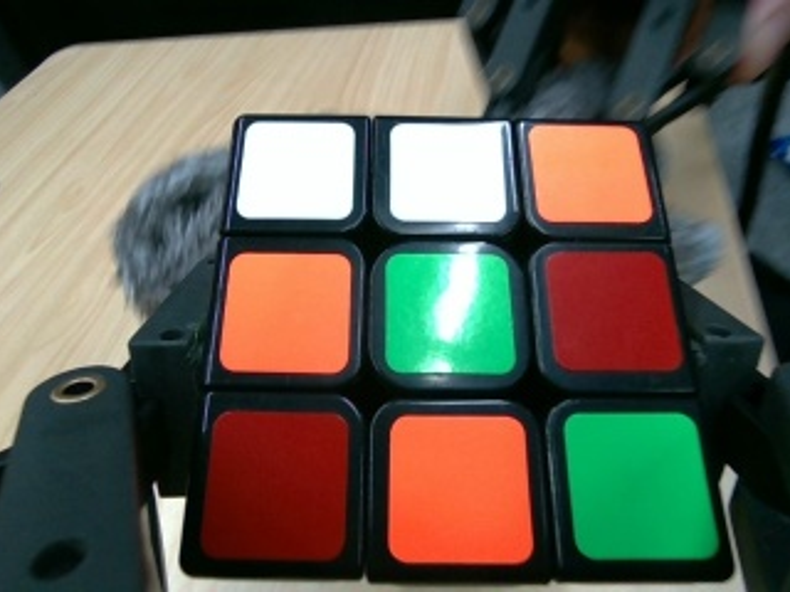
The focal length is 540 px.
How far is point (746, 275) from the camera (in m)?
0.25
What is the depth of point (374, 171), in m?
0.08
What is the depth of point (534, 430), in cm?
6.7
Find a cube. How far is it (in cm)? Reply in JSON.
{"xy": [453, 346], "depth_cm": 7.2}
